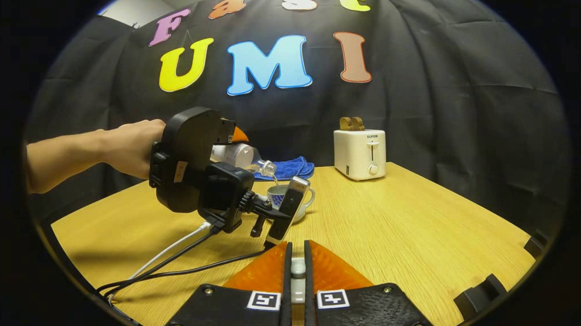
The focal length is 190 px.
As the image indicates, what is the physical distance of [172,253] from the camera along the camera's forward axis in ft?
0.70

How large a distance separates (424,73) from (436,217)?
0.71 m

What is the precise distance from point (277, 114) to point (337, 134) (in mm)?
258

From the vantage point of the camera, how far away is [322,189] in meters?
0.49

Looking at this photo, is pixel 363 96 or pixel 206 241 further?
pixel 363 96

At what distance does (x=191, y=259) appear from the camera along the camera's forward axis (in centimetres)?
21.0

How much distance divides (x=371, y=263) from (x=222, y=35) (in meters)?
1.04

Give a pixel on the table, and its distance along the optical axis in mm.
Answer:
[415,228], 238 mm

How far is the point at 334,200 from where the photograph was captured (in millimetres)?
407

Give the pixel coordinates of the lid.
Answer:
(298, 267)

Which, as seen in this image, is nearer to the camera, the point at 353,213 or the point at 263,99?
the point at 353,213

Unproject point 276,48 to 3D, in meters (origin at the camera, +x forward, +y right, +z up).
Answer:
(0.641, -0.065, 0.563)

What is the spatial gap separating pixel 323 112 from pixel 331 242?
1.935 ft

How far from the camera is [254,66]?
0.66 m

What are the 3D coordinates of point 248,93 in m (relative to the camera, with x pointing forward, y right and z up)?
(0.686, -0.172, 0.323)

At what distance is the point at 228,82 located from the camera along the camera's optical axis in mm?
674

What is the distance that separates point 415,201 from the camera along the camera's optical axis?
1.088ft

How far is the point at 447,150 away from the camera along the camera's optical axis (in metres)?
0.51

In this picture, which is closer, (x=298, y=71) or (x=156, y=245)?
(x=156, y=245)
